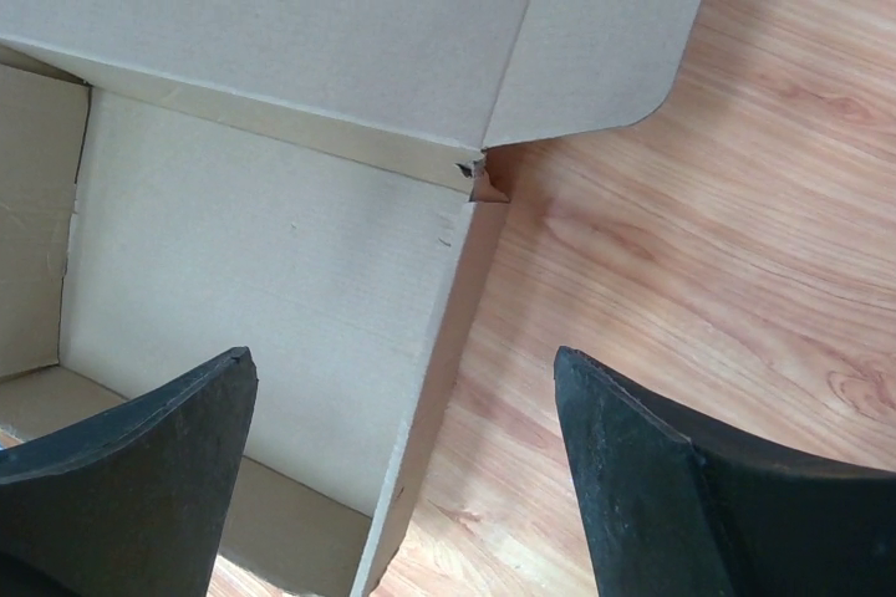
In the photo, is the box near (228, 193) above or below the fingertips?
Above.
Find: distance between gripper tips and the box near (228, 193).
About 18.3 centimetres.
